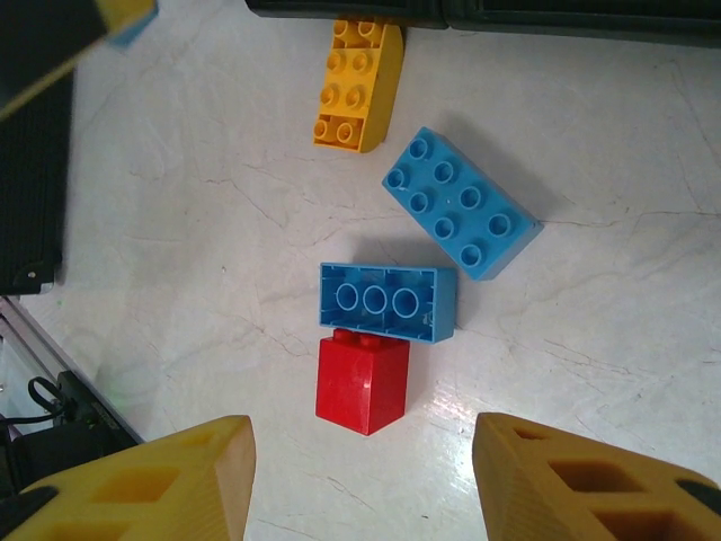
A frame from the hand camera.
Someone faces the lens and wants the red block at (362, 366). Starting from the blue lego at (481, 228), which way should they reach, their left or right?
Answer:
right
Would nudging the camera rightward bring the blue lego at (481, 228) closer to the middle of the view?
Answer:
yes
